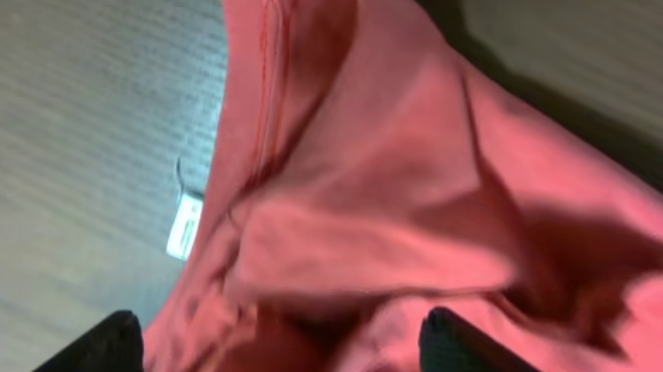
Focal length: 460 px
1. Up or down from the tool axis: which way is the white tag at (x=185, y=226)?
down
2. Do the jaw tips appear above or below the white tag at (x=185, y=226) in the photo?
below
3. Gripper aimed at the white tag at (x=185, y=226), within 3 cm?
no
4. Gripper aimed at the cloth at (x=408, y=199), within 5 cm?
yes
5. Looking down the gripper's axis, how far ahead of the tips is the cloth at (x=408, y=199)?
roughly 5.0 cm
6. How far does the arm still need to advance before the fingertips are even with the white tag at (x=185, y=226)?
roughly 9.1 cm
